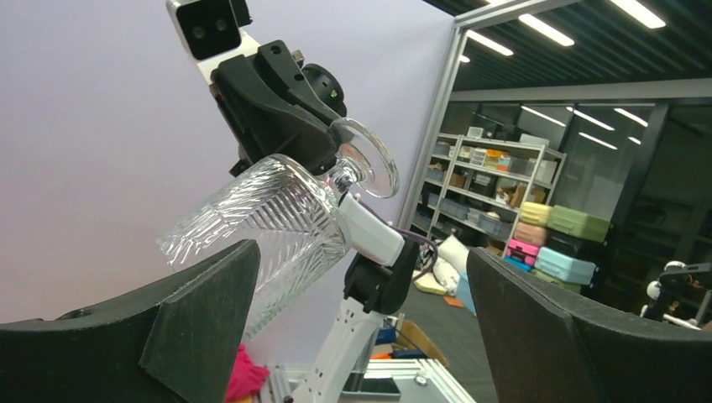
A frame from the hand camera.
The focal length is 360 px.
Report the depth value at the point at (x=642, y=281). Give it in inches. 151.4 in.
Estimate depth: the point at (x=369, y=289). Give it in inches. 22.6 in.
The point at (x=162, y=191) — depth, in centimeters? 70.2 cm.
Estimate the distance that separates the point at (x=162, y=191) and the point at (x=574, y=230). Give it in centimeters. 387.1 cm.
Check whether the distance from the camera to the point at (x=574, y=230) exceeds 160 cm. Yes.
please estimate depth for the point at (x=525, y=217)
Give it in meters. 4.038 m.
